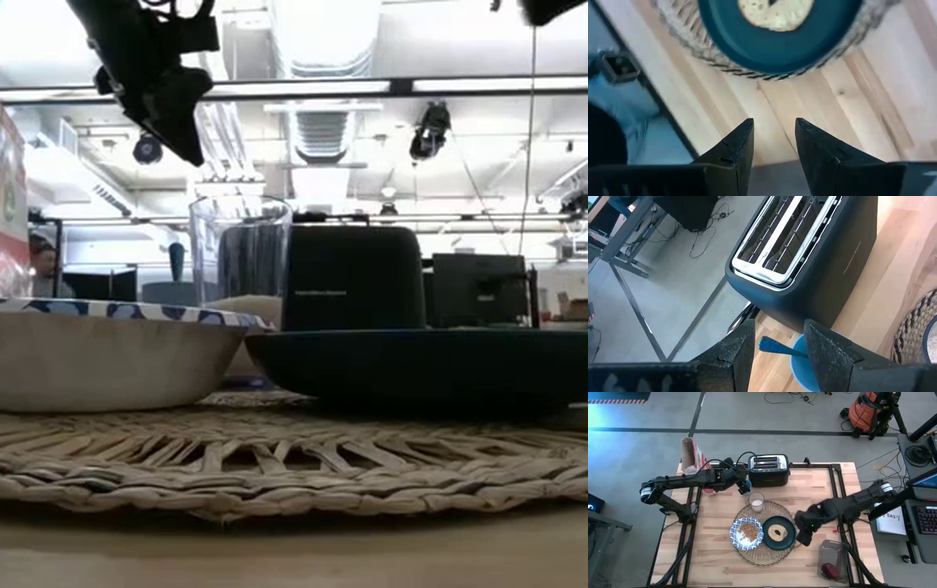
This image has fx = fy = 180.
I'm the arm. In my wrist camera, how far is the spoon at pixel (782,348) above or below where I'm pointing? Tell me briefly.

I'd say 0.081 meters down.

How distant is the blue cup at pixel (807,367) from the gripper fingertips? Tell me briefly.

The gap is 0.163 meters.

Would the gripper have to move left or right to meet the spoon at pixel (782,348)? Tell me briefly.

From what I can see, right.

How far past the fingertips, in the pointing direction, is the spoon at pixel (782,348)? Tell me briefly.

The spoon at pixel (782,348): 0.086 meters.

